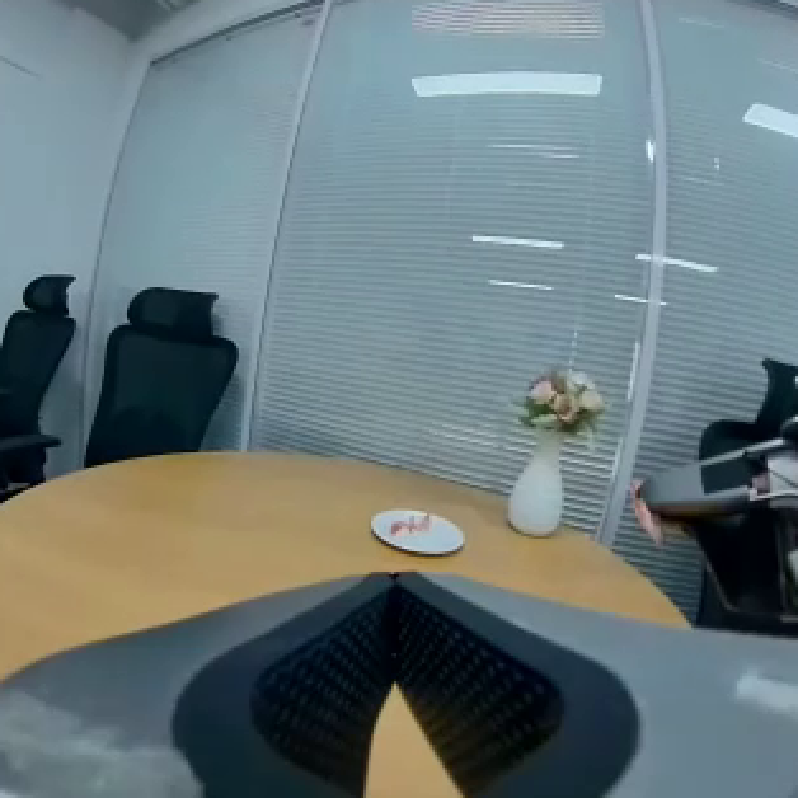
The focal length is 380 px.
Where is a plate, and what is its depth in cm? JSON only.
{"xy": [420, 534], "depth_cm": 60.2}
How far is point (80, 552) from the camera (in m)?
0.37
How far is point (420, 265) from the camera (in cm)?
100.7
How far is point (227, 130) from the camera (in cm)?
125.1
